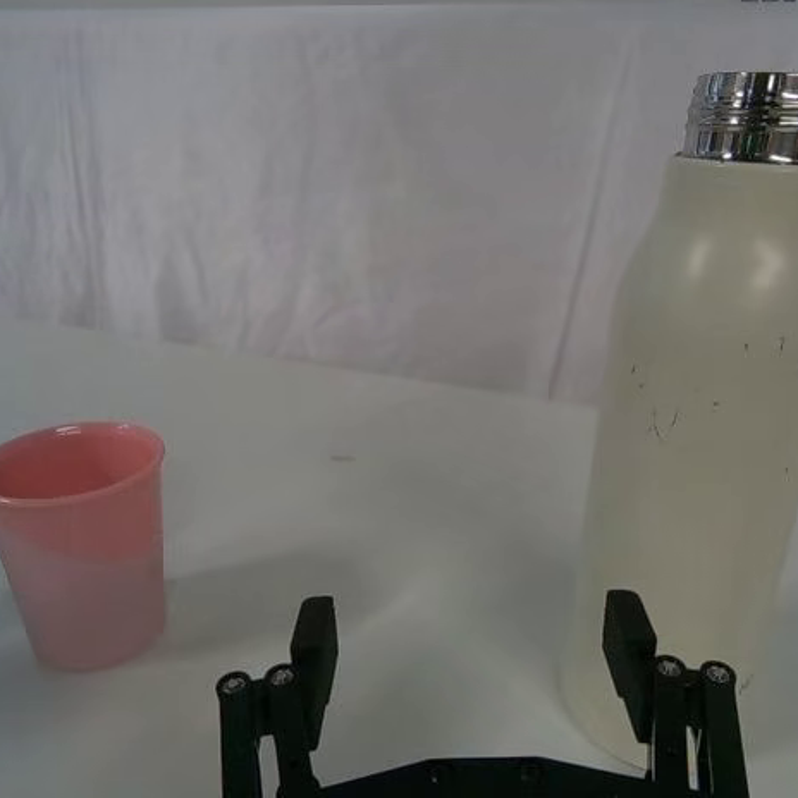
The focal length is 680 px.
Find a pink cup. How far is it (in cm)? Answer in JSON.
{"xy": [71, 540], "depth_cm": 24.1}
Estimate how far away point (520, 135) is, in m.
0.56
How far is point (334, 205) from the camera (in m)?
0.64
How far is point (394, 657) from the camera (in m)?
0.28
